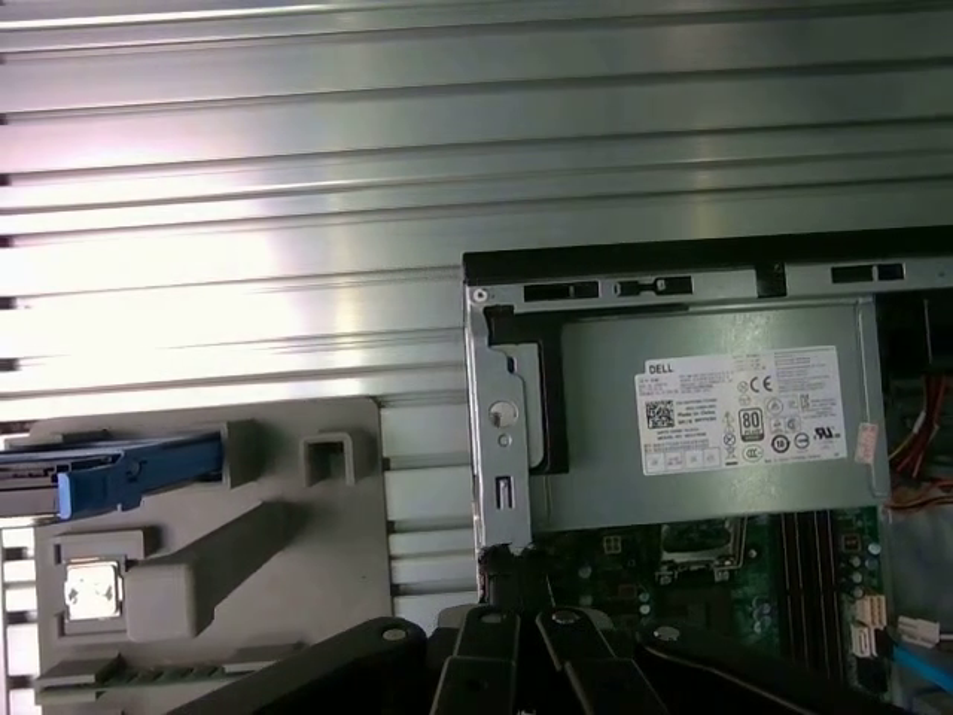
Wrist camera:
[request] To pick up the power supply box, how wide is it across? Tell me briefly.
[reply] My estimate is 7.5 cm.
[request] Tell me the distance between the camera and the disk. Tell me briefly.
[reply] I'd say 24.2 cm.
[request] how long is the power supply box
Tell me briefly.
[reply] Somewhere around 11.8 cm.
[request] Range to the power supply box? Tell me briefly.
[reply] I'd say 21.6 cm.
